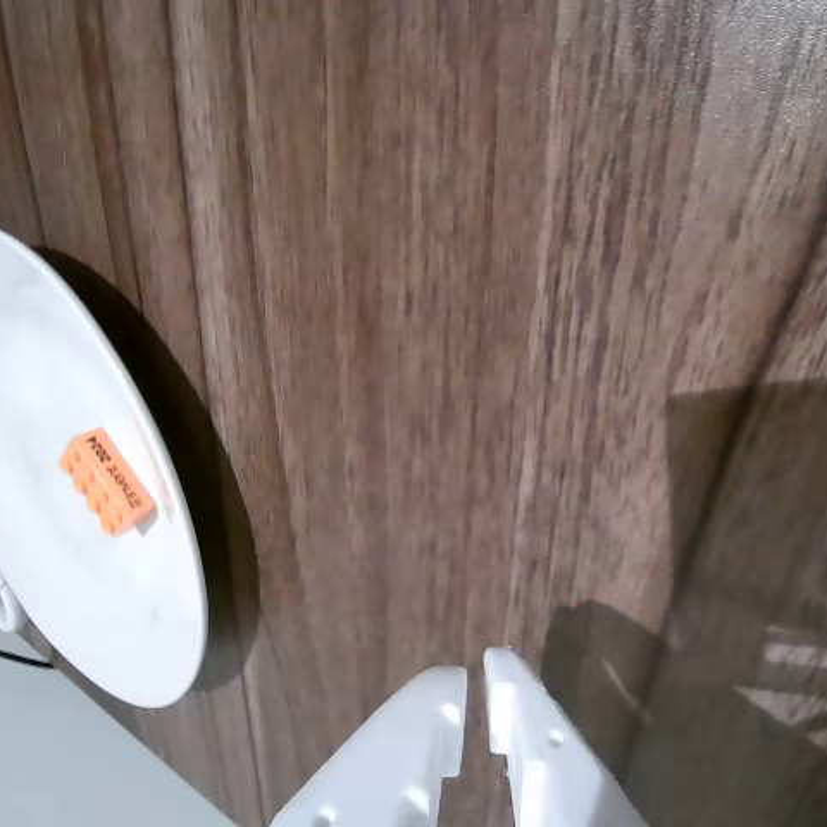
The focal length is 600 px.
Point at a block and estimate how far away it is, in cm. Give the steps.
Pixel: (105, 479)
Edge pixels: (76, 437), (137, 527)
Span in the image = sqrt((137 - 76)**2 + (527 - 437)**2) = 109 px
Actual span ~ 4.3 cm
Distance from the camera = focal length * actual span / span in the image = 600 * 4.3 / 109 = 23.7 cm
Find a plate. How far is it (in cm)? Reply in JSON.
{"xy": [4, 378], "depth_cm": 28.2}
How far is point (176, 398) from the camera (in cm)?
21.0
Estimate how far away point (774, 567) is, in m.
0.108
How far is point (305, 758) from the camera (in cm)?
23.7
